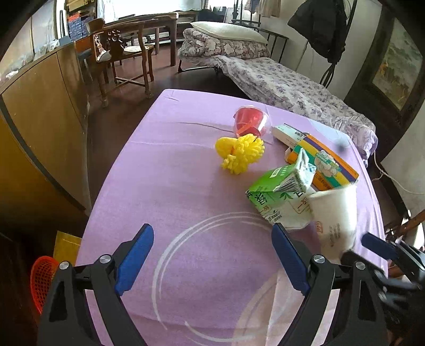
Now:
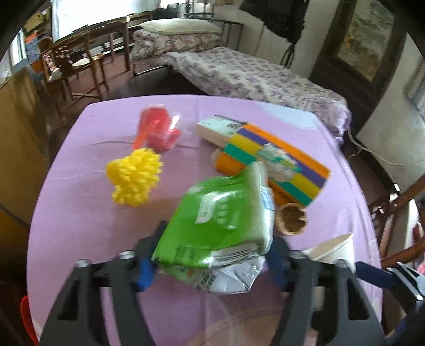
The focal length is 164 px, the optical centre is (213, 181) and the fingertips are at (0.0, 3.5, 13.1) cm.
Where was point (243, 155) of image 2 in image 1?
[307, 155]
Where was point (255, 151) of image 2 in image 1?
[315, 154]
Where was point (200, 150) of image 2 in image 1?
[274, 146]
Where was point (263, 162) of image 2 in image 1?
[318, 161]
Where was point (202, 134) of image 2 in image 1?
[278, 135]
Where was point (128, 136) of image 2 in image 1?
[216, 123]
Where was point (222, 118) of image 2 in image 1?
[289, 126]
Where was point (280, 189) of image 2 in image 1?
[326, 182]
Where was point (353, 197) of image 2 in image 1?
[372, 203]
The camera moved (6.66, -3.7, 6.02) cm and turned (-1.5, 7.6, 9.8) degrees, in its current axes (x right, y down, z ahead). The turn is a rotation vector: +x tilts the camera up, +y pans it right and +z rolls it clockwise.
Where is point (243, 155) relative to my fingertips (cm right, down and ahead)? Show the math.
In image 1: (307, 155)
Lens distortion: too large to triangulate
Depth by eye: about 15.3 cm
Right of the camera = (x - centre x) * depth / focal length = (243 - 213) * 15.3 / 164 = 2.8 cm
Down from the camera = (y - centre y) * depth / focal length = (155 - 181) * 15.3 / 164 = -2.4 cm
From the fingertips = (right, down, depth) - fingertips = (2.8, -2.4, 15.3) - (0.0, 3.5, 13.1) = (2.8, -5.9, 2.2) cm
Is that point where the fingertips would close? no
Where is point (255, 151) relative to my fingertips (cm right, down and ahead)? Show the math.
In image 1: (315, 154)
Lens distortion: too large to triangulate
Depth by eye: about 14.9 cm
Right of the camera: about 4.0 cm
Down from the camera: about -2.8 cm
From the fingertips = (right, down, depth) - fingertips = (4.0, -2.8, 14.9) - (0.0, 3.5, 13.1) = (4.0, -6.3, 1.8) cm
Is that point where the fingertips would close? no
